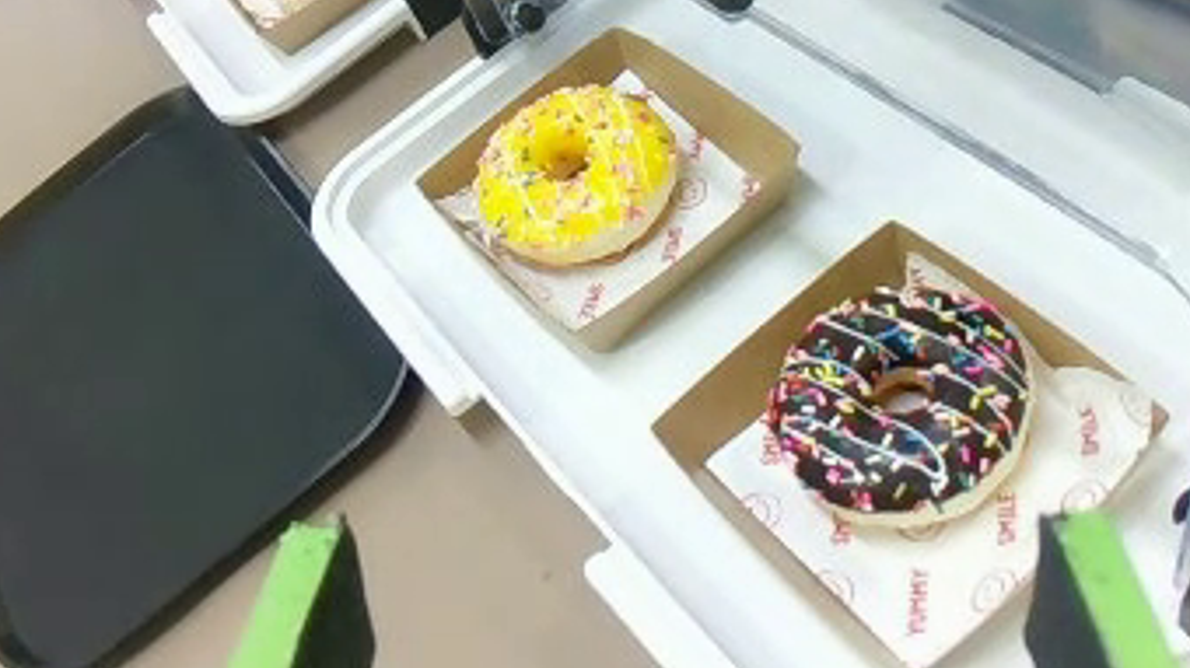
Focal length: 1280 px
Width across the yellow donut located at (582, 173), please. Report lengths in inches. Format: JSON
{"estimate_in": 3.4}
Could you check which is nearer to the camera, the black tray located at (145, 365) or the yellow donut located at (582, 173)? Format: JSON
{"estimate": "yellow donut"}
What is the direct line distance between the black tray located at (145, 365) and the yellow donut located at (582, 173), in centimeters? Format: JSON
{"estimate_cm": 29.0}
